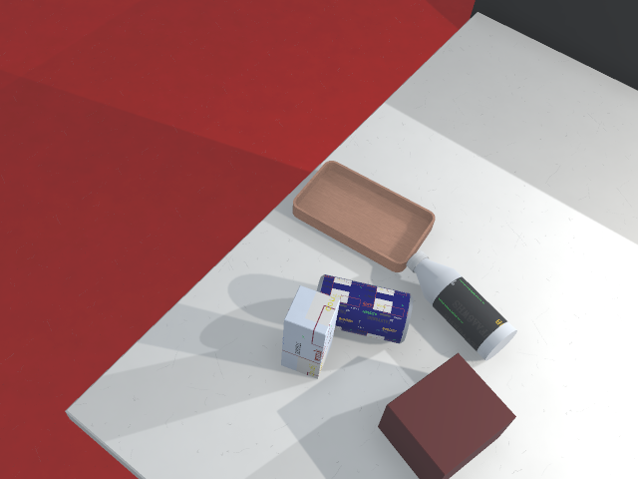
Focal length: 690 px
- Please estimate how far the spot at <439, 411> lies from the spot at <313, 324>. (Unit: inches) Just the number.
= 6.8
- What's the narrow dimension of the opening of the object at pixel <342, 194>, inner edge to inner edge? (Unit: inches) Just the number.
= 4.1
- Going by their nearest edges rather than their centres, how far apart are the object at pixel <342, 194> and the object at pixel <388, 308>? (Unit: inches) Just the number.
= 2.2
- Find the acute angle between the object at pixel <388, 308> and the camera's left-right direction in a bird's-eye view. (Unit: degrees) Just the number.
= 12
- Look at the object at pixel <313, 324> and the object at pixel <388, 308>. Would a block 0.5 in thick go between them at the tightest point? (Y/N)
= N
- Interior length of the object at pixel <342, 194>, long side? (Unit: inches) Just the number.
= 7.1
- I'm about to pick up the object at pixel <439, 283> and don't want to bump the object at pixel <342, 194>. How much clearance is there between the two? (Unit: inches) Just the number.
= 0.2
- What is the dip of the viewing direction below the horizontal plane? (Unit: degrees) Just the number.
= 55
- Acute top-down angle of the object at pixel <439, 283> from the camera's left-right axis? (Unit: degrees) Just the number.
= 52
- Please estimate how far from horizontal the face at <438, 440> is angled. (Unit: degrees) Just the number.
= 0
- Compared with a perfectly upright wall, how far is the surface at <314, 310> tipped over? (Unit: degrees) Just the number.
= 90
